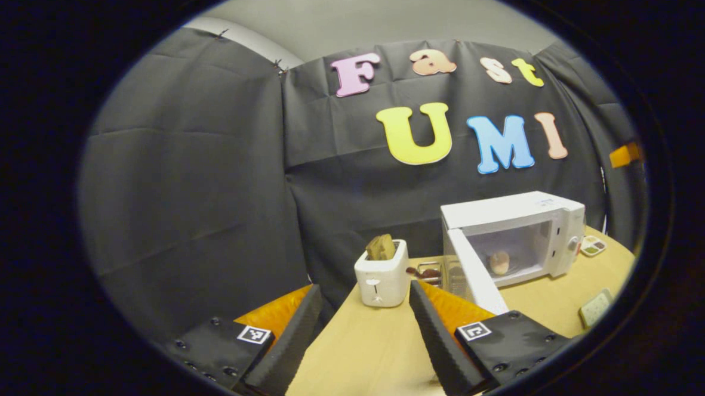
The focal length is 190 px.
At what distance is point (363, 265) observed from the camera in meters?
0.512

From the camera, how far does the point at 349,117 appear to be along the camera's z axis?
88.8cm

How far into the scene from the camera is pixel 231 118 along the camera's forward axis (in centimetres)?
64.5

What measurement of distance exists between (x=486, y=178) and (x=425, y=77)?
68.3 cm

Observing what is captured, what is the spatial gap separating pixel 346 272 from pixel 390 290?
0.470m

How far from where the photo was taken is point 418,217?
809mm

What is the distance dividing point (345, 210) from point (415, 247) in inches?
15.06

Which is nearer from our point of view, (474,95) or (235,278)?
(235,278)

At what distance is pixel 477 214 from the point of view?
474 mm

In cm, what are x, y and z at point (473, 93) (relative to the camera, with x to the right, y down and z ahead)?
(63.5, -63.9, 71.4)

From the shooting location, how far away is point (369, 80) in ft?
2.856

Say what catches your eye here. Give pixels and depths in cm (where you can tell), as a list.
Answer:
- little wire rack (427,271)
- small white toaster (381,273): 47.3 cm
- white box-shaped microwave oven (517,212): 38.3 cm
- white divided dish (591,246)
- light wooden table (368,352)

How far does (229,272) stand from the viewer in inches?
22.33

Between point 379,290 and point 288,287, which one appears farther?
point 288,287

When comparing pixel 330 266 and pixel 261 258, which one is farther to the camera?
pixel 330 266

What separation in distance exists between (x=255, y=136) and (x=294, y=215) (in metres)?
0.470

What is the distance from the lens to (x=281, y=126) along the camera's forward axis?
2.962ft

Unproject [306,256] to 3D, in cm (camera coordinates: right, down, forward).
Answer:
(-24.8, 35.5, 95.6)
